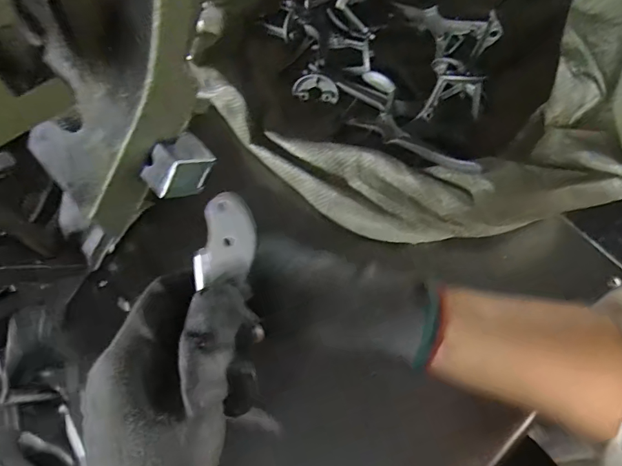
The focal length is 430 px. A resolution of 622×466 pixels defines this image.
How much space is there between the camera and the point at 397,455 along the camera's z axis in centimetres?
34.2

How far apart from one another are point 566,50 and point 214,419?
37.7cm

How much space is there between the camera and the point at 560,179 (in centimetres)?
29.8

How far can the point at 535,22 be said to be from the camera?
0.491 metres

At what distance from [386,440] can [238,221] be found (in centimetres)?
24.4

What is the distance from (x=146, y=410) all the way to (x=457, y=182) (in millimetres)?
263

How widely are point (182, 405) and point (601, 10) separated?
439mm

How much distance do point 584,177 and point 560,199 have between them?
0.021 m

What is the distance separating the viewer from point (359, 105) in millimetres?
427

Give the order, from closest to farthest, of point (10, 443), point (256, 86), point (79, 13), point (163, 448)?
point (79, 13) < point (163, 448) < point (10, 443) < point (256, 86)

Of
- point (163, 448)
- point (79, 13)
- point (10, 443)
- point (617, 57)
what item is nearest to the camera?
point (79, 13)

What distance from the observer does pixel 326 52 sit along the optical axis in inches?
17.95

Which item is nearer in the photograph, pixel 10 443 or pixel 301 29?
pixel 10 443

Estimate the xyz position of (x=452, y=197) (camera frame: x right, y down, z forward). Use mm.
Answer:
(110, -27, 327)

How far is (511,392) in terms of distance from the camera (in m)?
0.227

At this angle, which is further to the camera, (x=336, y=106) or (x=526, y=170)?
(x=336, y=106)

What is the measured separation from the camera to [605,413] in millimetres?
221

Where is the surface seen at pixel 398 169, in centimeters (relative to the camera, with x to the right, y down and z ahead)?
(7.2, -5.2, 34.8)

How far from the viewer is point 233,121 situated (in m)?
0.417

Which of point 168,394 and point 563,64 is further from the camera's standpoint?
point 563,64

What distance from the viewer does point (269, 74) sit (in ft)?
1.479

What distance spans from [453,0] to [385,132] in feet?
0.964

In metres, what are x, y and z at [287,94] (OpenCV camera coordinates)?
(-0.023, -0.139, 0.437)
